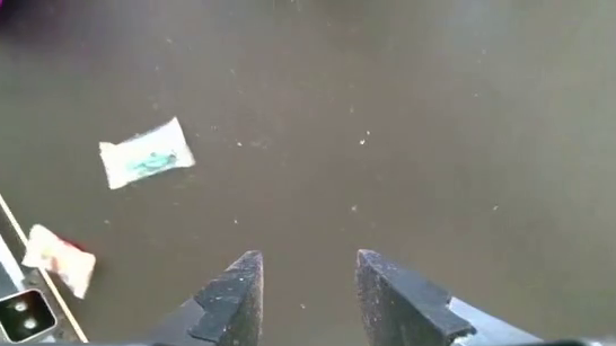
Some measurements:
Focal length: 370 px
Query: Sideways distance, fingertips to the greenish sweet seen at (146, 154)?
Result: 0.123m left
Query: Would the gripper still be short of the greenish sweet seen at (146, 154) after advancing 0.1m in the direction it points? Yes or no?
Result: yes
